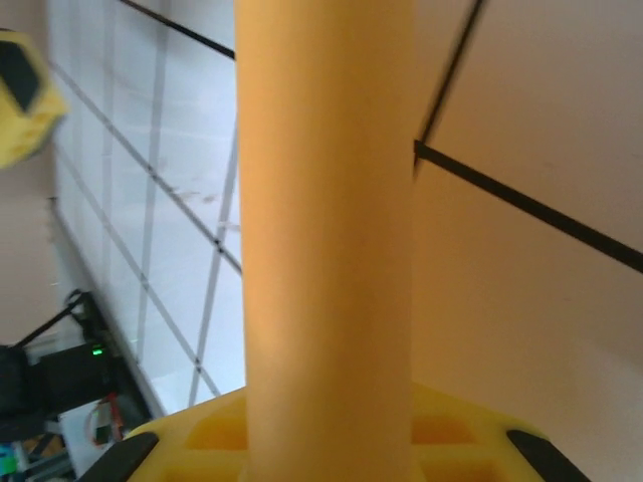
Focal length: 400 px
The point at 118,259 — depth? The camera is 38 cm from the point at 118,259.
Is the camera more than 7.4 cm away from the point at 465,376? yes
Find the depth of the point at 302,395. Close to 5 cm.
